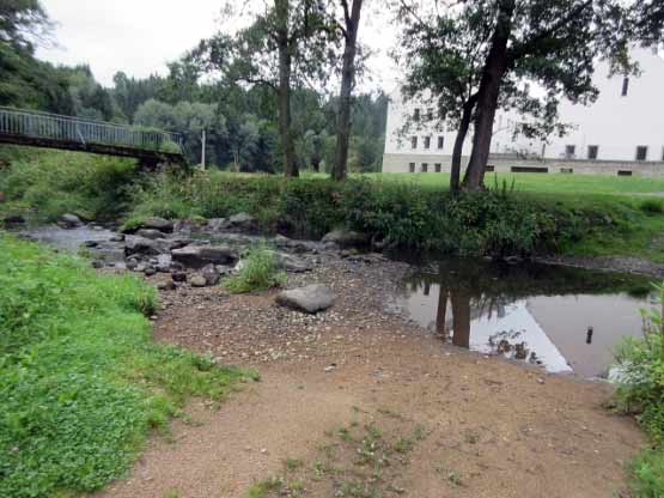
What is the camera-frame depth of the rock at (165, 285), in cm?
697.3
